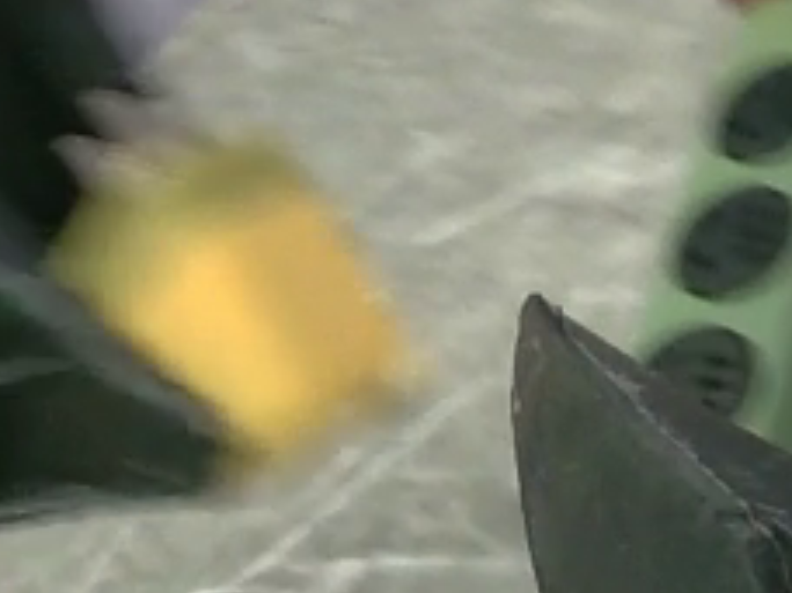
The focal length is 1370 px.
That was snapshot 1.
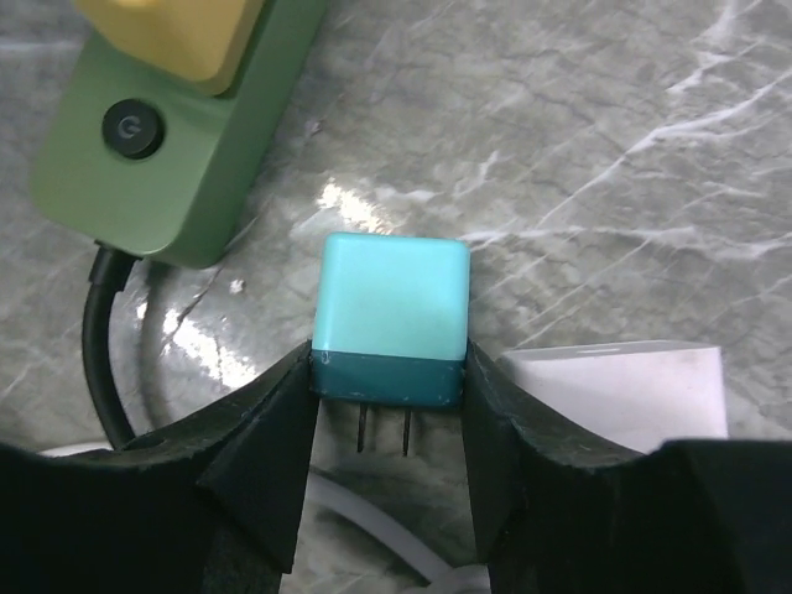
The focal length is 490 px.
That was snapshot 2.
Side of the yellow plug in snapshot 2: left.
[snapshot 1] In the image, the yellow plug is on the left.
